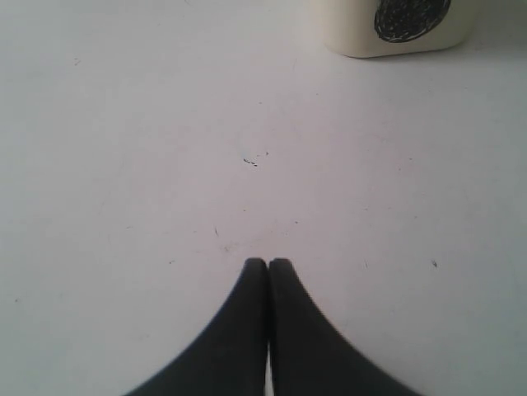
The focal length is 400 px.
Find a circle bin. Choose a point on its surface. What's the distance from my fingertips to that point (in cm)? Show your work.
Where the fingertips would meet: at (267, 287), depth: about 12.0 cm
Circle bin: at (395, 25), depth: about 42.0 cm
Forward = object depth - fingertip depth = 42.0 - 12.0 = 30.0 cm
Right of the fingertips: about 13.6 cm
Down from the fingertips: about -19.0 cm
Straight-line distance = sqrt(forward^2 + right^2 + down^2) = sqrt(30.0^2 + 13.6^2 + (-19.0)^2) = 38.0 cm
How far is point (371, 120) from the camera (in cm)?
37.8
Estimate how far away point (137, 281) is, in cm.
26.7
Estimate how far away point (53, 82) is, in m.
0.454
